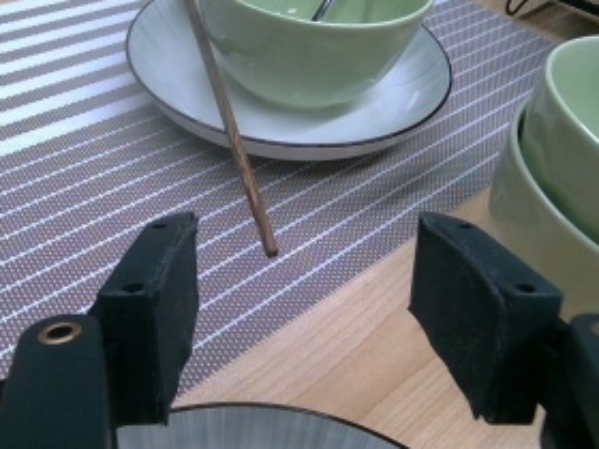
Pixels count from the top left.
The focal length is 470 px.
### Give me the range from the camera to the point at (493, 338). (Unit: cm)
7.6 cm

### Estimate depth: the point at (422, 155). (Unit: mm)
283 mm

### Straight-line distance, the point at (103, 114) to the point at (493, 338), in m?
0.263 m

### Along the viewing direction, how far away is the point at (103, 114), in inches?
10.8 in

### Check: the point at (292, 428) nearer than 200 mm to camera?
yep

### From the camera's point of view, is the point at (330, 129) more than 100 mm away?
yep

